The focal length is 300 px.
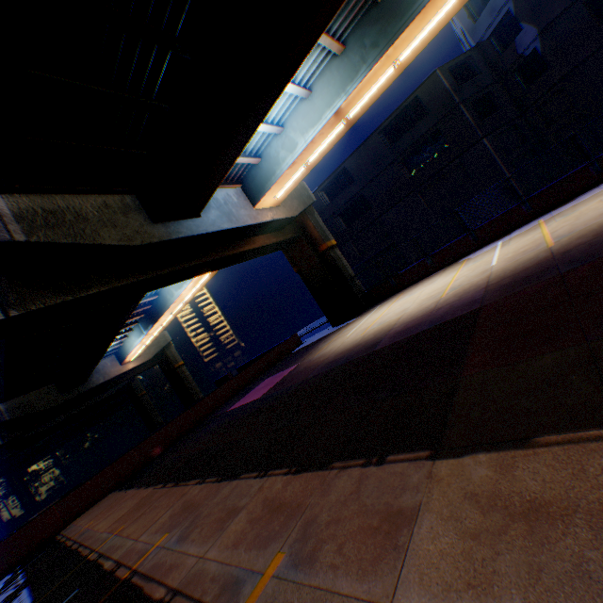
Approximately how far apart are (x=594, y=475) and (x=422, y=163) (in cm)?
2710

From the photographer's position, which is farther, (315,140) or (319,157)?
(319,157)

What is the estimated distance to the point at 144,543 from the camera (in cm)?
552

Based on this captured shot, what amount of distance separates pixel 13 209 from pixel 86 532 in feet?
30.7

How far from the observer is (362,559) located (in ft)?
8.24

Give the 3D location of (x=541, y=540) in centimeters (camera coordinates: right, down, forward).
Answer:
(150, 149, 188)

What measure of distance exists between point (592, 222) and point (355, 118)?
9.15 metres

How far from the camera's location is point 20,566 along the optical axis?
9742 mm

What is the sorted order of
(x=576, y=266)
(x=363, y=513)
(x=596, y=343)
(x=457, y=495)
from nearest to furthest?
(x=457, y=495)
(x=363, y=513)
(x=596, y=343)
(x=576, y=266)

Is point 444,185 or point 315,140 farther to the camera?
point 444,185

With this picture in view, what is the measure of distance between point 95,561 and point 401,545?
7102 mm

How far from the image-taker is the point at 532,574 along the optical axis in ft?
5.74

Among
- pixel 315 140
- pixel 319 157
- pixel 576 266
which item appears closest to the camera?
pixel 576 266

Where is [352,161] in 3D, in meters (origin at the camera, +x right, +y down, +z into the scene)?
(4.61, -12.55, 27.05)

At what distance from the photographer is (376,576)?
7.55ft

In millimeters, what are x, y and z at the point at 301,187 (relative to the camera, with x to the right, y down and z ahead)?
(-30, -7214, 19000)

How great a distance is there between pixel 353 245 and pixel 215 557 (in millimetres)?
28304

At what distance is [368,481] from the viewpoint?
3379 mm

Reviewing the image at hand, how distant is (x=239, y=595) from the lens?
294 centimetres

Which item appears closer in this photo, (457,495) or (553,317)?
(457,495)

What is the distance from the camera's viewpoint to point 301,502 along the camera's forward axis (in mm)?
3783

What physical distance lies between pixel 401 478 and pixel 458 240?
14417 millimetres

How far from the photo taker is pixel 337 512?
3.22 m
